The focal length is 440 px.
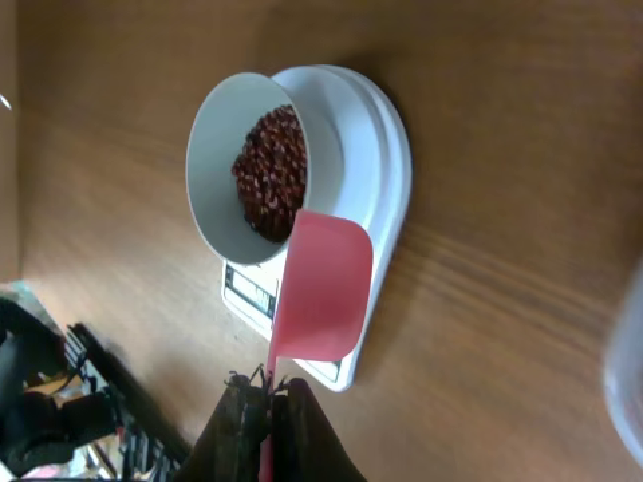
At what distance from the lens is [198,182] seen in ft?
1.02

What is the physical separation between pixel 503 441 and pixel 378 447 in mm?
95

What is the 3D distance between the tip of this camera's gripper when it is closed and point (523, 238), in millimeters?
202

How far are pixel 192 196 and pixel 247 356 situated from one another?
0.18 metres

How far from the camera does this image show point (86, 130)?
621 millimetres

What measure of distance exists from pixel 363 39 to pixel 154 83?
0.948ft

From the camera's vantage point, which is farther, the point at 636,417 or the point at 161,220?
the point at 161,220

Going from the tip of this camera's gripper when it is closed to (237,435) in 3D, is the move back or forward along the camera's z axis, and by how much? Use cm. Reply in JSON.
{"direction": "back", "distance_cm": 2.9}

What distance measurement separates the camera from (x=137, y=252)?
548mm

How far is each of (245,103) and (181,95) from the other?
196 millimetres

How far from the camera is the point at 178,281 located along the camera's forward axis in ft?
1.60

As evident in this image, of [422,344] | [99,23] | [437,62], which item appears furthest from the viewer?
[99,23]

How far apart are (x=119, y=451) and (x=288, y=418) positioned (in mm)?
612

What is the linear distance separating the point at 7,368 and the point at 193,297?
58.85 inches

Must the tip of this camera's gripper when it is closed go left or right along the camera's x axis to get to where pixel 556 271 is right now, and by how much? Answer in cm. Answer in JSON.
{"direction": "right", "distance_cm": 13.4}

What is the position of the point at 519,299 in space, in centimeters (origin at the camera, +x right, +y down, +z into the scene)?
(11.0, 3.3, 25.6)

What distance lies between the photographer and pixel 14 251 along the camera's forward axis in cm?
91.1

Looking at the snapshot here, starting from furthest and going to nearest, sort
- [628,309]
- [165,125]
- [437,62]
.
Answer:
1. [165,125]
2. [437,62]
3. [628,309]

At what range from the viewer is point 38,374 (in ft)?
5.21

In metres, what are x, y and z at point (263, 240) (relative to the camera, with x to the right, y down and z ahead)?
(-0.043, 0.000, 0.312)

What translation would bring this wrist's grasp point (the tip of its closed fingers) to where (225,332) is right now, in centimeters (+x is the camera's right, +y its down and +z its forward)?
(-8.9, 5.9, 34.4)

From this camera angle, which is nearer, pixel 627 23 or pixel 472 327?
pixel 627 23

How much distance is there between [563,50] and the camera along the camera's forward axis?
233 mm

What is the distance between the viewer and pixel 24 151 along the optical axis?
0.83 meters

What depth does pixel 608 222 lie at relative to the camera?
22.7 centimetres

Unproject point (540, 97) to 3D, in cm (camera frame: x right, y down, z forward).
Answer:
(11.5, -7.6, 24.1)
